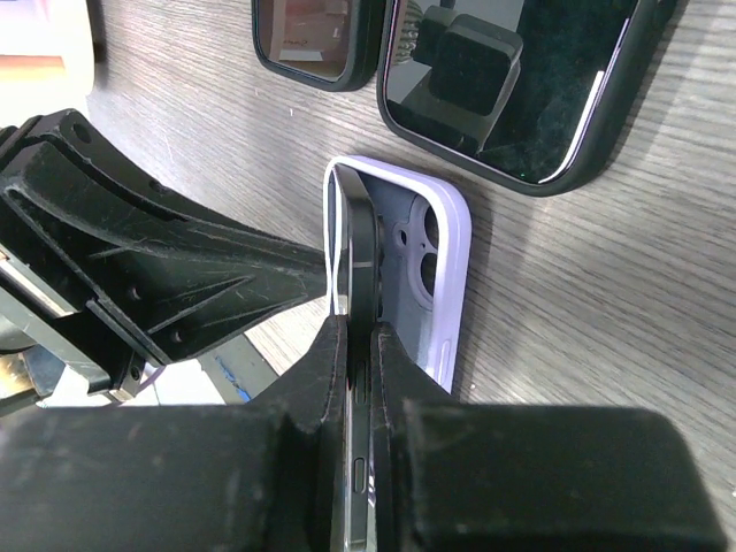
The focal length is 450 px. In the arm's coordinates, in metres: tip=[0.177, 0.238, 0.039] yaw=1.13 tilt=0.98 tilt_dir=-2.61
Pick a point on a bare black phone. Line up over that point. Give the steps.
Bare black phone: at (514, 89)
Spot straight below the gripper: (411, 310)
Offset right in the picture ~ 0.036 m
Offset up in the picture ~ 0.074 m
Picture right, in the arm's axes = (cos(yaw), sin(yaw)) = (cos(1.13), sin(1.13)) = (0.427, 0.904)
Picture up, in the arm's axes = (-sin(yaw), cos(yaw)) = (-0.904, 0.427)
Move = offset right * picture right + offset up * picture up = 0.036 * (0.427, 0.904) + 0.074 * (-0.904, 0.427) = (-0.052, 0.064) m
New position = tip + move = (0.177, 0.238) + (-0.052, 0.064) = (0.125, 0.302) m
Length of the move = sqrt((-0.052)**2 + 0.064**2) = 0.082 m
Lined up before moving (within 0.02 m)? 0.082 >= 0.02, so no
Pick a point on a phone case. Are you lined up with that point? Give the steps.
Phone case: at (610, 106)
Spot straight below the gripper: (411, 310)
Offset right in the picture ~ 0.058 m
Offset up in the picture ~ 0.072 m
Picture right, in the arm's axes = (cos(yaw), sin(yaw)) = (cos(1.13), sin(1.13)) = (0.427, 0.904)
Picture up, in the arm's axes = (-sin(yaw), cos(yaw)) = (-0.904, 0.427)
Move = offset right * picture right + offset up * picture up = 0.058 * (0.427, 0.904) + 0.072 * (-0.904, 0.427) = (-0.040, 0.083) m
New position = tip + move = (0.177, 0.238) + (-0.040, 0.083) = (0.137, 0.321) m
Length of the move = sqrt((-0.040)**2 + 0.083**2) = 0.092 m
Lined up (within 0.02 m)? 0.092 >= 0.02, so no
